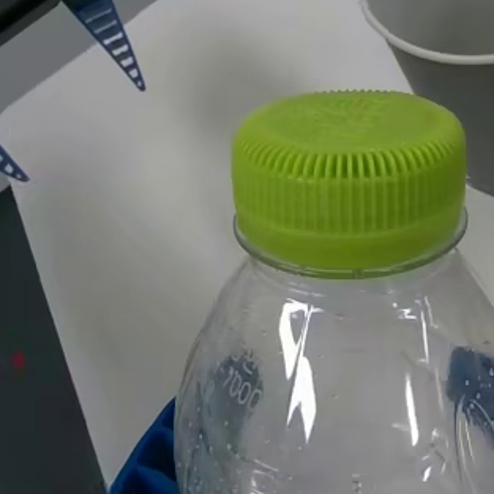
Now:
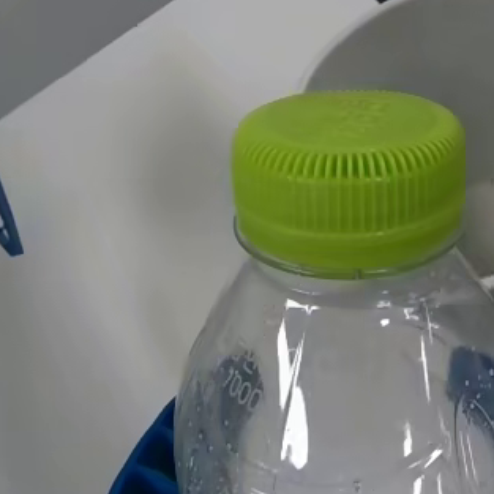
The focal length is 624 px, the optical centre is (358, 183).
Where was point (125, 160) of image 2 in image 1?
[173, 97]
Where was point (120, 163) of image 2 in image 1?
[168, 100]
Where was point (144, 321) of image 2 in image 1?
[206, 220]
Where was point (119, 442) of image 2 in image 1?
[194, 317]
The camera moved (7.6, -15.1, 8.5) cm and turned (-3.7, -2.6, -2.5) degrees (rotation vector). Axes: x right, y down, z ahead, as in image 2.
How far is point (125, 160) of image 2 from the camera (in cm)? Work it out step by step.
In image 1: (173, 97)
Lens distortion: small
With the camera's turn undone = (173, 97) rotated by (3.7, 2.6, 2.5) degrees = (206, 49)
Parallax in y = 49 - 160 = -111 px
Pixels from centre = 49 - 183 = -134 px
Depth = (focal length * move down - pixels from centre * move ahead) / parallax = (624 * (-15.1) - (-134) * 8.5) / (-111) = (-9422.4 - (-1139)) / (-111) = -8283.4 / (-111) = 74.6 cm
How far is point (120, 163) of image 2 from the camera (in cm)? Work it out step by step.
In image 1: (168, 100)
Lens distortion: small
With the camera's turn undone = (168, 100) rotated by (3.7, 2.6, 2.5) degrees = (201, 52)
Parallax in y = 52 - 163 = -111 px
Pixels from centre = 52 - 183 = -131 px
Depth = (focal length * move down - pixels from centre * move ahead) / parallax = (624 * (-15.1) - (-131) * 8.5) / (-111) = (-9422.4 - (-1113.5)) / (-111) = -8308.9 / (-111) = 74.9 cm
